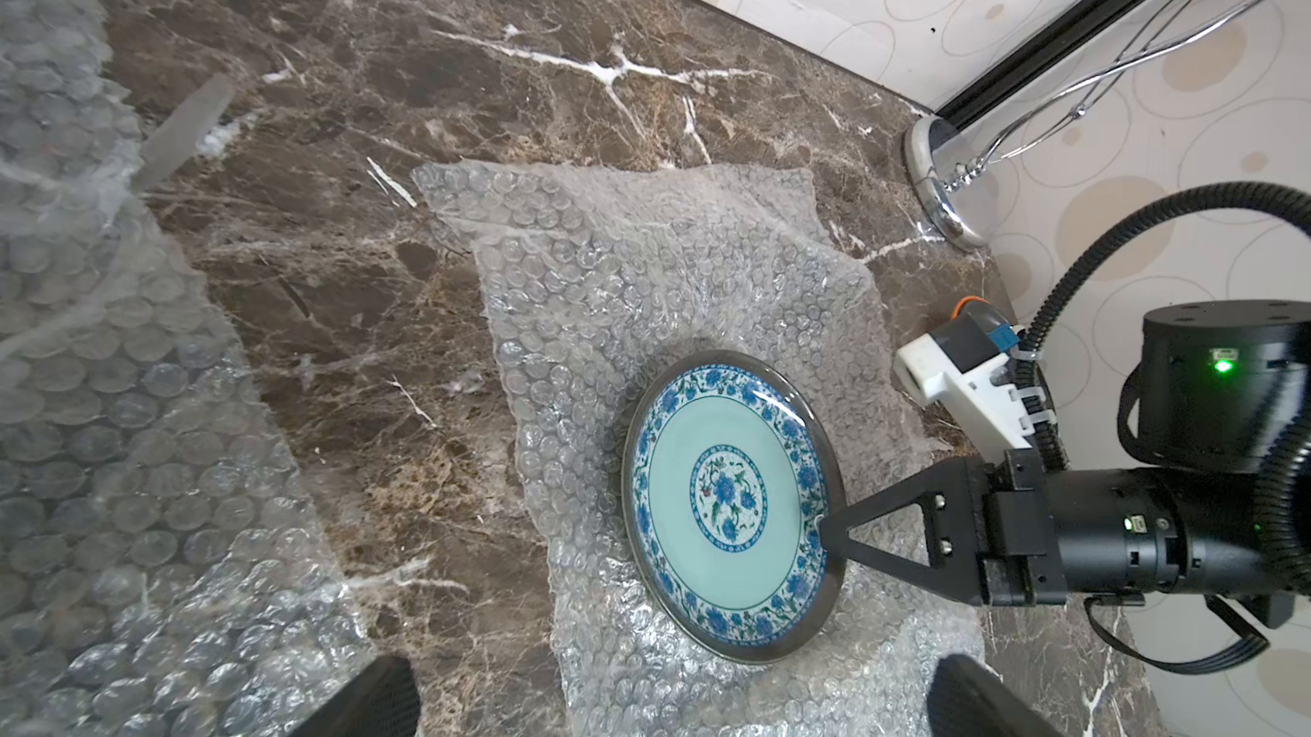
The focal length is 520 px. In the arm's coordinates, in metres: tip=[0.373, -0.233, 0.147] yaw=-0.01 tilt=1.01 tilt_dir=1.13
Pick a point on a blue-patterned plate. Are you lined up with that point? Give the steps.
Blue-patterned plate: at (730, 462)
Spot straight below the gripper: (473, 657)
Gap right in the image: about 0.126 m
Gap up in the image: about 0.089 m
Image right, in the arm's axes = (cos(yaw), sin(yaw)) = (cos(-0.01), sin(-0.01)) = (1.000, -0.010)
Image up, in the arm's axes = (-sin(yaw), cos(yaw)) = (0.010, 1.000)
Move = gap right * image right + gap up * image up = 0.126 * (1.000, -0.010) + 0.089 * (0.010, 1.000) = (0.127, 0.088) m
Target = tip + move = (0.373, -0.233) + (0.127, 0.088) = (0.500, -0.145) m
Length of the move = sqrt(0.127^2 + 0.088^2) = 0.155 m
Lined up (within 0.02 m)? 0.155 >= 0.02, so no
